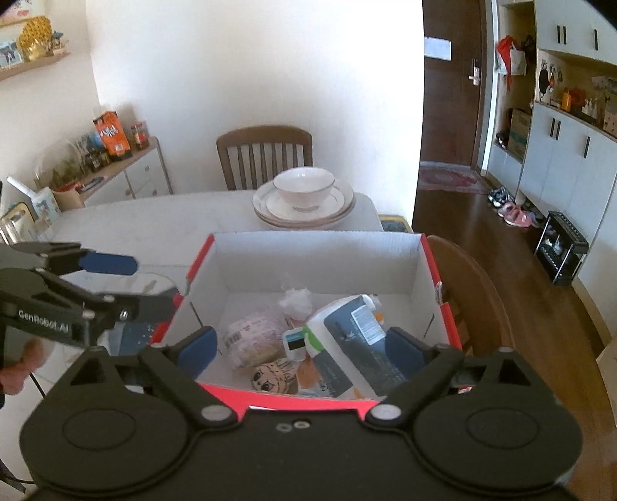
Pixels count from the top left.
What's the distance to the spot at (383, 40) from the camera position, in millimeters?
About 867 mm from the camera.
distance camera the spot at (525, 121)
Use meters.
I'd estimate 1.592 m.
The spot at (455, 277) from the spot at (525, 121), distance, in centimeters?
About 229.6 cm apart.
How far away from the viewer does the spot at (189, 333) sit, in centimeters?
Close to 30.1 cm.
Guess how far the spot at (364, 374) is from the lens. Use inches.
Estimated at 9.2 in.
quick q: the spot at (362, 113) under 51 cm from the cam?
nope
